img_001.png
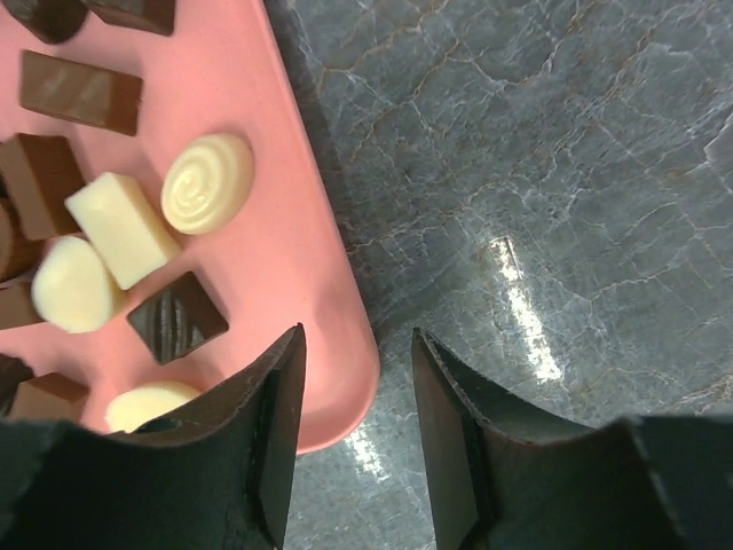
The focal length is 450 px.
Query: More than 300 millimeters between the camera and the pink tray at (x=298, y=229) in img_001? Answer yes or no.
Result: No.
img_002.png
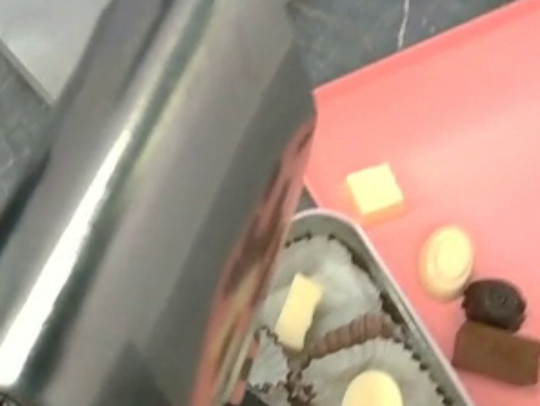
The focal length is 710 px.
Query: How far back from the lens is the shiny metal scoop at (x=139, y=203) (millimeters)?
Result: Approximately 90 millimeters.
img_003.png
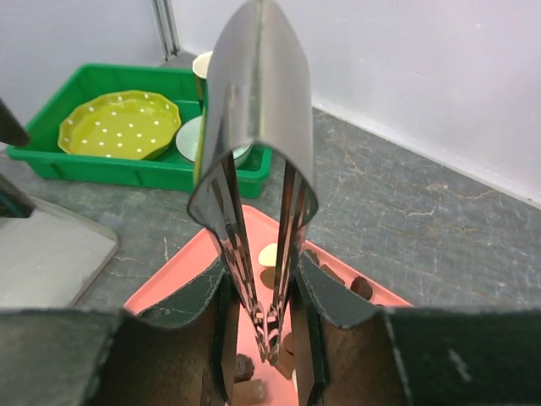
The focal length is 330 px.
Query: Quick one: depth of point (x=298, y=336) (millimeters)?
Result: Approximately 102 millimeters.
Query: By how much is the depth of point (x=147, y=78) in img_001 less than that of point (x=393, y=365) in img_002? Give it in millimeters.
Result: 170 millimeters.
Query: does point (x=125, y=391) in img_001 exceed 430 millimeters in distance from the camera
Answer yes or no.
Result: No.
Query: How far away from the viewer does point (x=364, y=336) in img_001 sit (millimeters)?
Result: Approximately 163 millimeters.
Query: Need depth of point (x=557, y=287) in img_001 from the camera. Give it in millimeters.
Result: Approximately 157 millimeters.
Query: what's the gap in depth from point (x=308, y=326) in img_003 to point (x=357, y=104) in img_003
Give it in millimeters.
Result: Approximately 516 millimeters.
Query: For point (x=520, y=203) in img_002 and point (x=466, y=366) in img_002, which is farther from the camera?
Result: Point (x=520, y=203) in img_002.
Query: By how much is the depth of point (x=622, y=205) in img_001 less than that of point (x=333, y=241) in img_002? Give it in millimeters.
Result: 200 millimeters.
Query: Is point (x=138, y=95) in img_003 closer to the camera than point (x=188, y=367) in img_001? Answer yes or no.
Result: No.
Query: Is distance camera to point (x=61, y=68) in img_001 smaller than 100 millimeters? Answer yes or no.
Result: No.
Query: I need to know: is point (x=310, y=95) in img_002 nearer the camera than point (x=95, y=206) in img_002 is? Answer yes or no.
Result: No.
